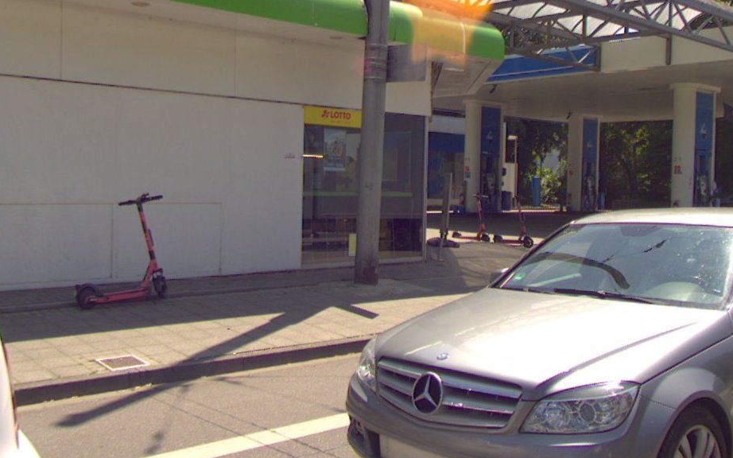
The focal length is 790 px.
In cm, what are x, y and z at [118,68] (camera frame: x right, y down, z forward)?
(-309, -192, 962)

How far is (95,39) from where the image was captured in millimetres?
9376

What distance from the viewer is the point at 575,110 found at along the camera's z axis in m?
37.8

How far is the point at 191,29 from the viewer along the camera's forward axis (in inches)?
404

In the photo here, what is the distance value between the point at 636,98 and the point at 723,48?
36.5 feet

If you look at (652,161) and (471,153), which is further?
(652,161)

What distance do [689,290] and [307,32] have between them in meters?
8.01

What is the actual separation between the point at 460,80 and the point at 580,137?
23418mm

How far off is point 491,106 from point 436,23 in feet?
72.0

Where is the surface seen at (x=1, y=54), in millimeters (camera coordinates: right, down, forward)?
(-4133, -1891, 8633)

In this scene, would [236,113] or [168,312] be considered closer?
[168,312]

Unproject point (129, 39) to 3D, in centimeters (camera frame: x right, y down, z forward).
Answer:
(-299, -229, 969)

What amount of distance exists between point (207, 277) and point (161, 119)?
2.14 m

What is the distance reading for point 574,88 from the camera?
29.3m

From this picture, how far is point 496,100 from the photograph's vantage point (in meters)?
33.2

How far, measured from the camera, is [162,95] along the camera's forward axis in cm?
1007

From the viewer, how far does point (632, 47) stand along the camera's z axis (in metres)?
23.2

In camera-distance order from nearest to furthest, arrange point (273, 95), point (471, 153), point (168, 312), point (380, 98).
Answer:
1. point (168, 312)
2. point (273, 95)
3. point (380, 98)
4. point (471, 153)

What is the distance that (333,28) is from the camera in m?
10.6

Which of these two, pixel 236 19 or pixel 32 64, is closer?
pixel 32 64

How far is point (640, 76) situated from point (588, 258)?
21.6 m

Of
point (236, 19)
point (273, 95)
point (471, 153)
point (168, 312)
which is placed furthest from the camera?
point (471, 153)

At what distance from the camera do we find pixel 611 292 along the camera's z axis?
5.23 metres
